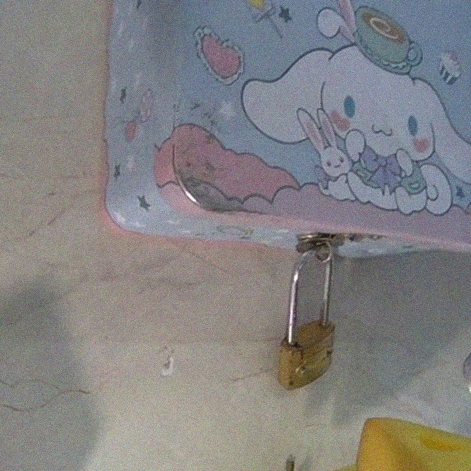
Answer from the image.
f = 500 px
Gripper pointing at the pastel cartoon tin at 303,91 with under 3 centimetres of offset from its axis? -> Nope
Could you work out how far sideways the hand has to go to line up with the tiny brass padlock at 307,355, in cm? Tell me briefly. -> 6.4 centimetres right or so.
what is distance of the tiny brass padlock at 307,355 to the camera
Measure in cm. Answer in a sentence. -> The camera is 23.1 centimetres from the tiny brass padlock at 307,355.
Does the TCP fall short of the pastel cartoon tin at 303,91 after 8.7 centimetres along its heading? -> Yep
